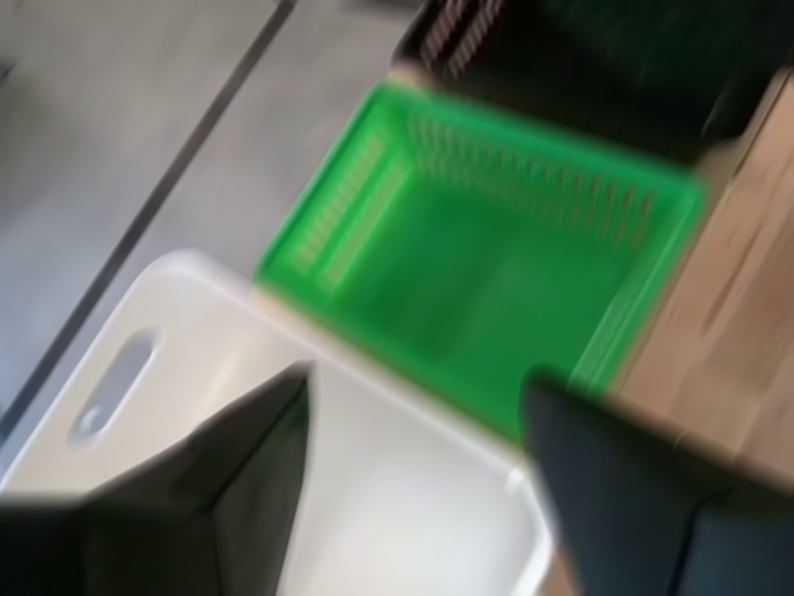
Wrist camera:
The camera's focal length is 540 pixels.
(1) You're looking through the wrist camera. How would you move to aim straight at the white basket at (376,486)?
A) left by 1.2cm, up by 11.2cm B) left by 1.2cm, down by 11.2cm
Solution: B)
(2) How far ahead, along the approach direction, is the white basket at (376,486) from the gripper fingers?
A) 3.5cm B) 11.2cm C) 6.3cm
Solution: B)
